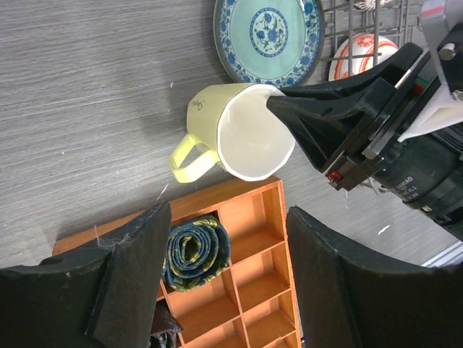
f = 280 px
1. Moving forward 20 cm along where it's aimed, does the hand stay short of the mug at pixel (239, 135)? Return a boolean.
False
2. Moving forward 5.3 cm along where it's aimed, does the hand stay short of the wooden tray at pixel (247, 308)? Return a boolean.
False
3. sideways move needed to align with the wooden tray?
Right by 2.3 cm
